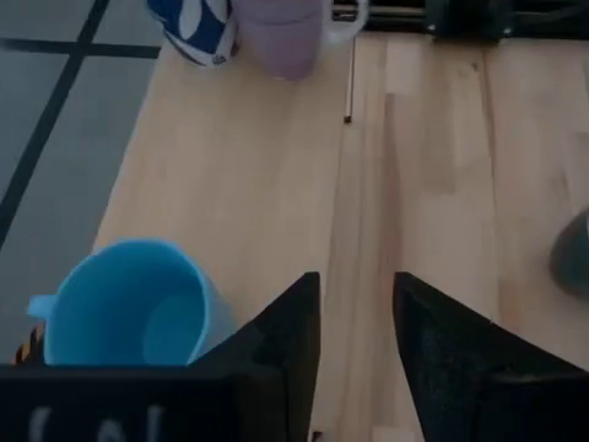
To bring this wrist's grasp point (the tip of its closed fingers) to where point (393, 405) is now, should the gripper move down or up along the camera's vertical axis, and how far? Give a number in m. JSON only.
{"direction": "down", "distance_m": 0.169}

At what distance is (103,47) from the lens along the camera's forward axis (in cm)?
184.8

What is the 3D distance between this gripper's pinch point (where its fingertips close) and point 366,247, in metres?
0.364

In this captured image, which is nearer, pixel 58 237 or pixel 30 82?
pixel 58 237

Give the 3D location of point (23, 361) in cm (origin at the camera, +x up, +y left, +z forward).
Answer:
(-44.1, 84.6, 130.3)

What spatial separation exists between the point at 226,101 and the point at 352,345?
0.282m

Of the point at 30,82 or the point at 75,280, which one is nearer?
the point at 75,280

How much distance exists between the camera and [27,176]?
5.262ft

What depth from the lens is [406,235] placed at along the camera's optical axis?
1.530 ft

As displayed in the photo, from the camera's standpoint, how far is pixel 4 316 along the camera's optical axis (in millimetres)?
1386

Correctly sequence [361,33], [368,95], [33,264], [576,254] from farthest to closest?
[33,264] → [361,33] → [368,95] → [576,254]

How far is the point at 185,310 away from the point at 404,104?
0.401 metres

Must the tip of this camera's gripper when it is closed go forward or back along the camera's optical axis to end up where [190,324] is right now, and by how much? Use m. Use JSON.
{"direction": "forward", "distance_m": 0.195}

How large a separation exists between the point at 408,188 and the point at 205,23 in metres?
0.290

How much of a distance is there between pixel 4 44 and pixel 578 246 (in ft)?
7.773

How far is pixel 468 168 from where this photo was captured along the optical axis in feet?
1.615

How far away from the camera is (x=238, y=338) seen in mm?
70

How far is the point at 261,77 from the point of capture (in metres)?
0.392

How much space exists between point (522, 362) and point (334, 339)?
0.388 meters

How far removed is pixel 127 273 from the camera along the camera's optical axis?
0.824 ft

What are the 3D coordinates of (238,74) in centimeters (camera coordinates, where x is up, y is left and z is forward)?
(14.4, 5.4, 39.6)

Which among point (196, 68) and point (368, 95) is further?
point (368, 95)

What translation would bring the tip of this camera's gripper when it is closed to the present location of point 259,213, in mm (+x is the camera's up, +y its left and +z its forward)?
(27, 47, 227)

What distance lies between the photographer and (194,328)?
0.302 meters

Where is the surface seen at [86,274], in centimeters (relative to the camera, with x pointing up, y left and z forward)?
(-3.0, 11.5, 23.0)

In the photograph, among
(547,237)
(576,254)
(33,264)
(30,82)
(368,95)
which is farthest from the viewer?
(30,82)

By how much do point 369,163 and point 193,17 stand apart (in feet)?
0.871
